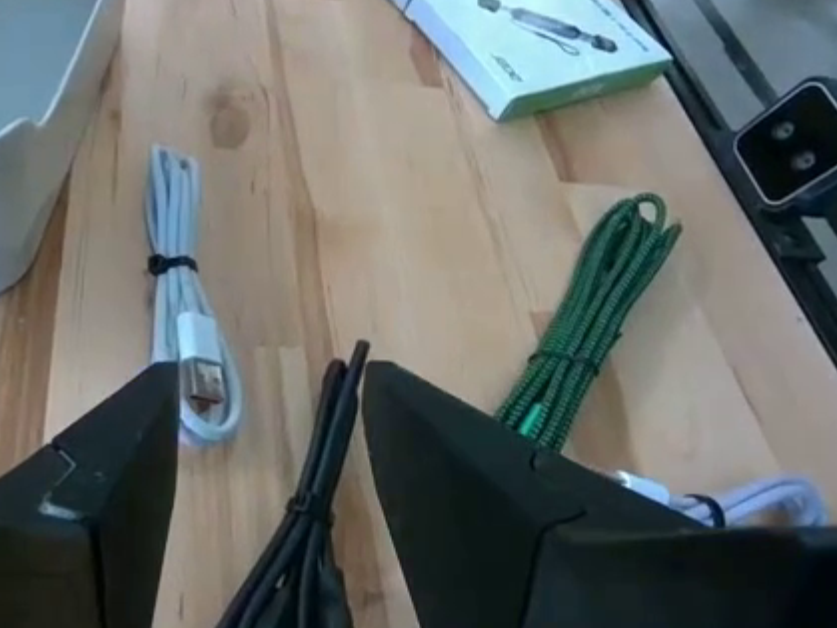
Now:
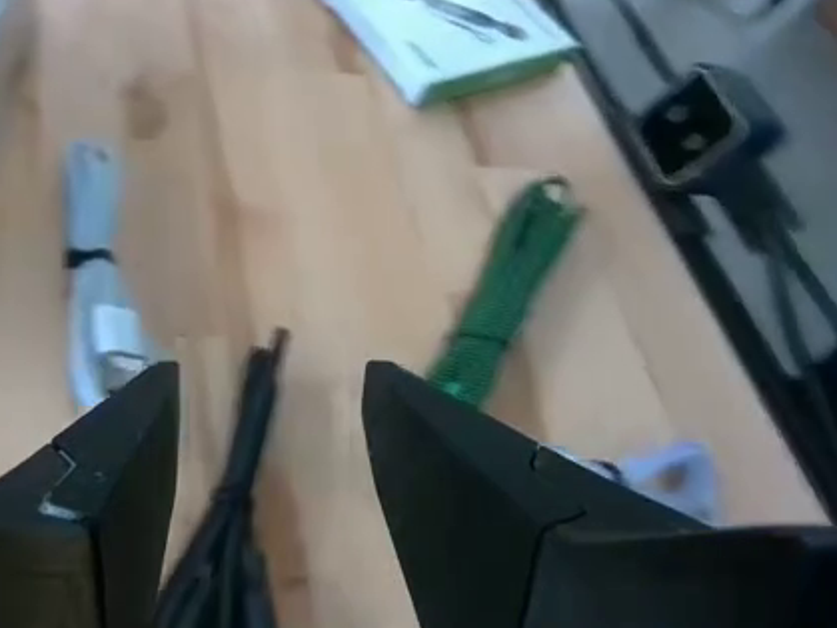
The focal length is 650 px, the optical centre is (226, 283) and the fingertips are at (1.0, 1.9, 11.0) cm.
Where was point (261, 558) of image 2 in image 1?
[339, 572]
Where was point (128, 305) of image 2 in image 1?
[209, 312]
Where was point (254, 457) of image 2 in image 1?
[333, 470]
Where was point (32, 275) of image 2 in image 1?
[117, 278]
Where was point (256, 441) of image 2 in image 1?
[335, 454]
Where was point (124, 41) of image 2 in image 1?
[205, 51]
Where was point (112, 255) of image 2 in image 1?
[194, 262]
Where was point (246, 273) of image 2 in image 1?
[326, 284]
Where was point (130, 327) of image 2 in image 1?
[211, 334]
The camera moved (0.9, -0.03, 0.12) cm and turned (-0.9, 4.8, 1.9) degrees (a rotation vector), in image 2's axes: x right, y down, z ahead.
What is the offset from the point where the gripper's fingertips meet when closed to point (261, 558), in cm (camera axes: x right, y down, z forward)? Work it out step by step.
In image 1: (339, 572)
Lens distortion: small
With the camera's turn undone = (339, 572) rotated by (0.9, -4.8, -1.9) degrees = (292, 554)
Disparity in x = 292 - 261 = 31 px
Pixels from centre = 292 - 226 = 66 px
Depth = (focal length · move right - pixels from centre · move ahead) / disparity = (650 · 0.9 - 66 · 0.12) / 31 = (585 - 7.92) / 31 = 577.08 / 31 = 18.6 cm
Right of the camera = (x - centre x) · depth / focal length = (261 - 226) · 18.6 / 650 = 1.0 cm
Down from the camera = (y - centre y) · depth / focal length = (558 - 283) · 18.6 / 650 = 7.9 cm
From the fingertips = (right, down, depth) - fingertips = (1.0, 7.9, 18.6) - (1.0, 1.9, 11.0) = (0.0, 6.0, 7.6) cm
Between the fingers? no
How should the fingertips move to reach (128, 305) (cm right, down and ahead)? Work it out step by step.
In image 1: (209, 312)
Lens distortion: small
With the camera's turn undone = (209, 312) rotated by (0.9, -4.8, -1.9) degrees = (155, 303)
Disparity in x = 155 - 128 = 27 px
Pixels from centre = 155 - 226 = -71 px
Depth = (focal length · move right - pixels from centre · move ahead) / disparity = (650 · 0.9 - (-71) · 0.12) / 27 = (585 - (-8.52)) / 27 = 593.52 / 27 = 22.0 cm
Right of the camera = (x - centre x) · depth / focal length = (128 - 226) · 22.0 / 650 = -3.3 cm
Down from the camera = (y - centre y) · depth / focal length = (305 - 283) · 22.0 / 650 = 0.7 cm
From the fingertips = (right, down, depth) - fingertips = (-3.3, 0.7, 22.0) - (1.0, 1.9, 11.0) = (-4.3, -1.2, 11.0) cm
Between the fingers? no
